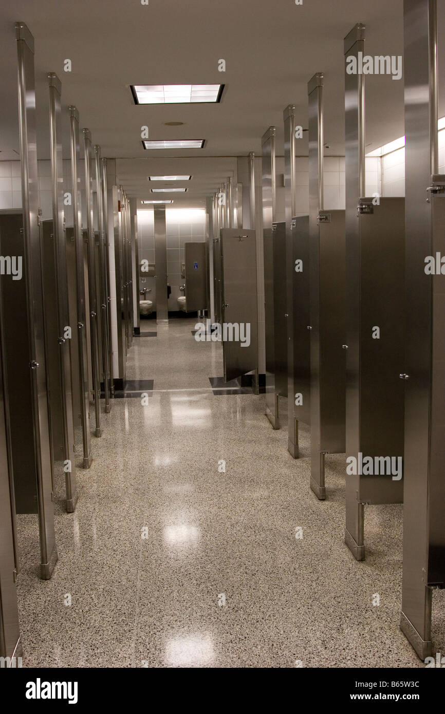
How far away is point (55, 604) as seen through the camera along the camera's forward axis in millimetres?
3150

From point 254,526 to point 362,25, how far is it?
305cm

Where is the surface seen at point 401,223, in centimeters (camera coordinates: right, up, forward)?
(98, 73, 344)

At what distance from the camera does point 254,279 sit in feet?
24.9

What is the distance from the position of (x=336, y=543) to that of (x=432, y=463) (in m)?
1.41

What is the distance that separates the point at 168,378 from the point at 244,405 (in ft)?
6.04

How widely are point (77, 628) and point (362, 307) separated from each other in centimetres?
217

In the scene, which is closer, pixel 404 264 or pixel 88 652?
pixel 88 652

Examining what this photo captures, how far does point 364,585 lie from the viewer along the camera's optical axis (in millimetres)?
3252

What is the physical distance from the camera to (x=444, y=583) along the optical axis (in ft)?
8.45

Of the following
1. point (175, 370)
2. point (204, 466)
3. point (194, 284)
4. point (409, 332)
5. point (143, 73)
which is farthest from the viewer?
point (194, 284)

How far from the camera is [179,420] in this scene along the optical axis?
22.0 feet

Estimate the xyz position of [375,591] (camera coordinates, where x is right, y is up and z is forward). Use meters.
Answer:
(0.78, -1.19, 3.19)

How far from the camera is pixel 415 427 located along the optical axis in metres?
2.67

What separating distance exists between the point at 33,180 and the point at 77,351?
6.92 ft

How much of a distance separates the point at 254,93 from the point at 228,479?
3022 millimetres

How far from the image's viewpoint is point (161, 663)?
8.54ft

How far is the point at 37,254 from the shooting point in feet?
11.0

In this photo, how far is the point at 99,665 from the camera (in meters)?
2.60

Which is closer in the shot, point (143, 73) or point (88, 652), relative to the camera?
point (88, 652)

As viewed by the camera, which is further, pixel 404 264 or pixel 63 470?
pixel 63 470

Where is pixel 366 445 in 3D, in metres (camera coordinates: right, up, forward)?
(0.82, -0.50, 3.56)

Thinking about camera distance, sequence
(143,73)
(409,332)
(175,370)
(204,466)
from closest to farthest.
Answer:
(409,332) < (143,73) < (204,466) < (175,370)
